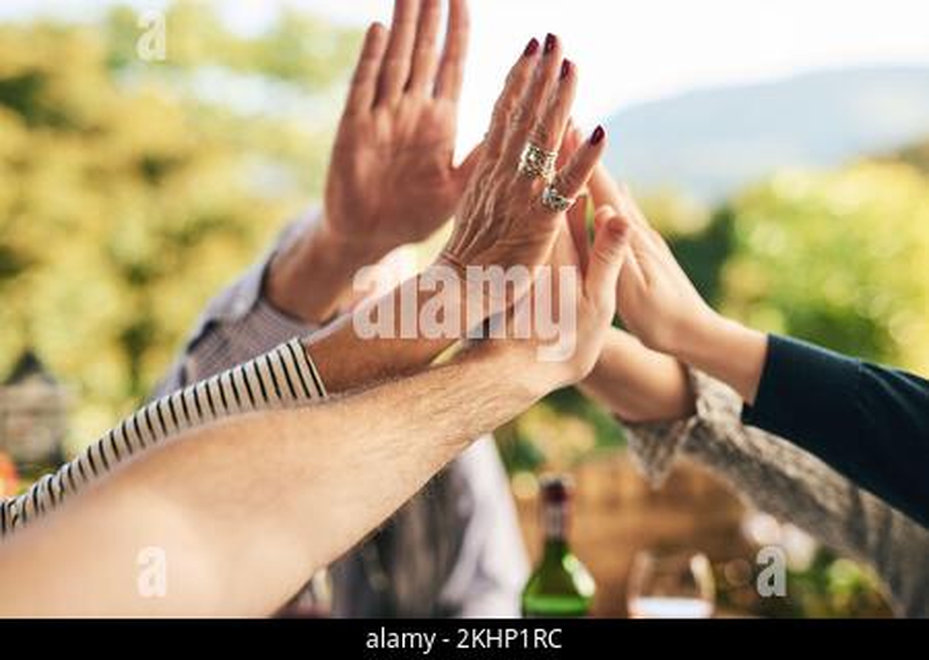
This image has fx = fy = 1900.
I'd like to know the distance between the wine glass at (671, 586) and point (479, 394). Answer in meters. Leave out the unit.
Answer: 0.58
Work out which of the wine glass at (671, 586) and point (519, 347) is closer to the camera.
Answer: point (519, 347)
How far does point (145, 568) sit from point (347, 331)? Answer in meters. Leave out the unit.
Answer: 0.28
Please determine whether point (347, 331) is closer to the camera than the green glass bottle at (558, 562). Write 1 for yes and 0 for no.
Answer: 1
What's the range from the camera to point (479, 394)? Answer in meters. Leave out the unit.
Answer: 1.45
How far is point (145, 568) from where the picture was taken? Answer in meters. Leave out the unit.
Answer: 1.27
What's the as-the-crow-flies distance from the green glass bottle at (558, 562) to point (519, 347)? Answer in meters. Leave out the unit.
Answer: 0.42
